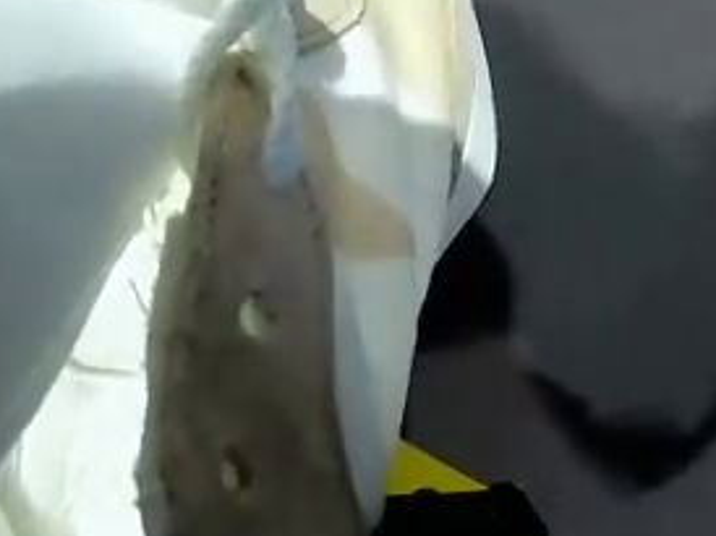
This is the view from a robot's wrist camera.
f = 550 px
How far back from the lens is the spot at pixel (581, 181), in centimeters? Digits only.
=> 19.1
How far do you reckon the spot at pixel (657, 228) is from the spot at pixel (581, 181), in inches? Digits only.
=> 1.4
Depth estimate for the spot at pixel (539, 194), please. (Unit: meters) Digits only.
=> 0.193
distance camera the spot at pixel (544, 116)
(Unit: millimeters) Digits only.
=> 191
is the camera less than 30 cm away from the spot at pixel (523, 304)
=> Yes
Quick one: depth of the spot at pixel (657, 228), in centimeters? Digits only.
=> 19.0
